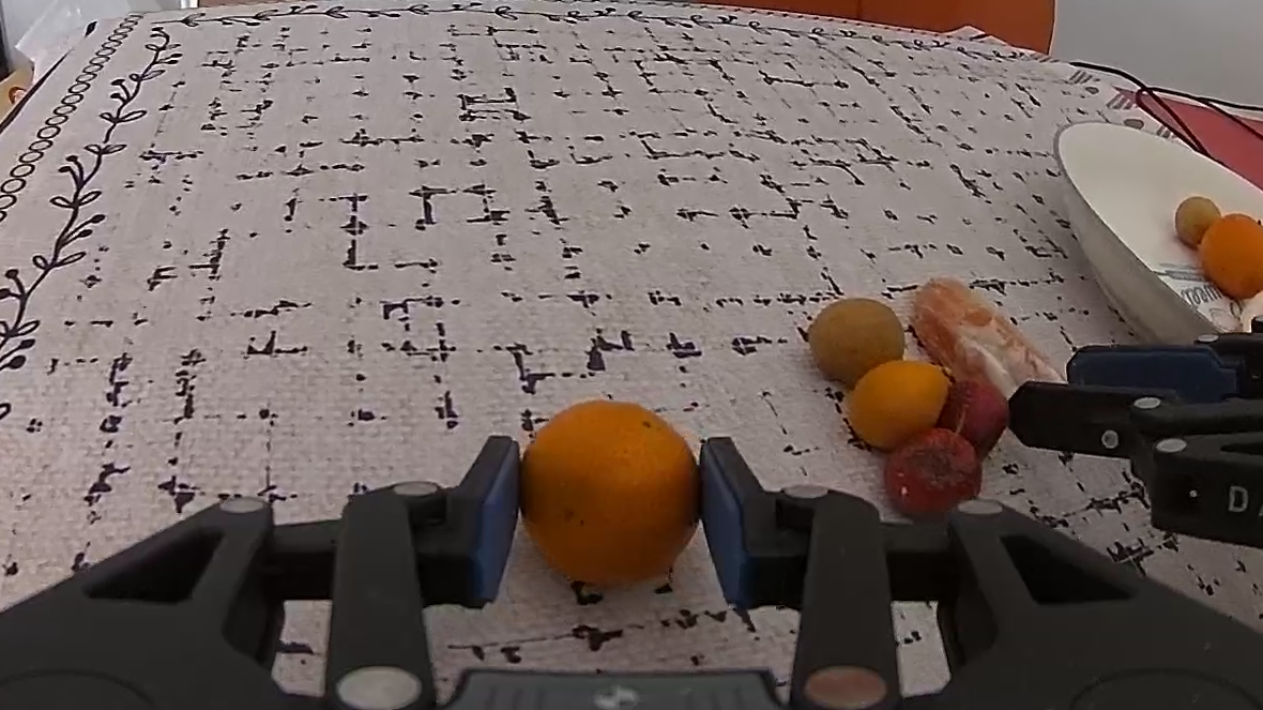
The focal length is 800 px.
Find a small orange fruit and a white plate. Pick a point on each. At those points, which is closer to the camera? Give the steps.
Small orange fruit: pixel (607, 472), depth ≈ 13.9 cm
White plate: pixel (1130, 178), depth ≈ 33.7 cm
Depths: 13.9 < 33.7
Answer: small orange fruit
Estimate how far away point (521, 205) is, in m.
0.269
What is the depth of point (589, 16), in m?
0.434
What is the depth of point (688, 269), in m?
0.253
